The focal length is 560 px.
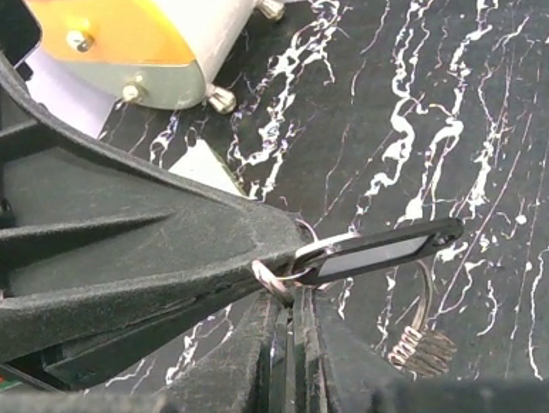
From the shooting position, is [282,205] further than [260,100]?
No

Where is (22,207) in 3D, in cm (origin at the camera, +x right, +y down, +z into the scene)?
(-6.9, 0.0, 15.6)

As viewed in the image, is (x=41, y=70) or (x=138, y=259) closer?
(x=138, y=259)

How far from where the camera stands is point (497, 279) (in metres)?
0.37

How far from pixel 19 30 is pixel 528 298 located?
1.058 feet

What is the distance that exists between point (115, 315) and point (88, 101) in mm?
610

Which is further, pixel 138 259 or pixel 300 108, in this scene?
pixel 300 108

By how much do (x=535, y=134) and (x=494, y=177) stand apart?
0.04 m

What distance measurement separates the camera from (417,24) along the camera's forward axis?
52.6 centimetres

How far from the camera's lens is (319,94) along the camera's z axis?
544 millimetres

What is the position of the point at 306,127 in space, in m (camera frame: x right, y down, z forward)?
(0.031, -0.074, 0.531)

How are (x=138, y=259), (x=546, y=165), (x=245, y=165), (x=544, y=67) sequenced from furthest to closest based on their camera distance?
(x=245, y=165) → (x=544, y=67) → (x=546, y=165) → (x=138, y=259)

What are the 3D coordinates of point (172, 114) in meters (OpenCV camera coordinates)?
(-0.114, -0.103, 0.644)

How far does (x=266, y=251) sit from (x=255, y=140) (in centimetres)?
42.0

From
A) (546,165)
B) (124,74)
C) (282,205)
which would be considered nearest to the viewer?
(546,165)

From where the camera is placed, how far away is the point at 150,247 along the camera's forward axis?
14.6cm

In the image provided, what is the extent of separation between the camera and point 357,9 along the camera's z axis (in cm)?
57.9

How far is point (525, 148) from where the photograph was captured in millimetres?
408

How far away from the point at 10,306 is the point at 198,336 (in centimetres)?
35.8

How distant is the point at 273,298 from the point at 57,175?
7.3cm

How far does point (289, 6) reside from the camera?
25.07 inches

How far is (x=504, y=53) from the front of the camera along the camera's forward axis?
46.1 centimetres

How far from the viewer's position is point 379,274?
1.371 feet
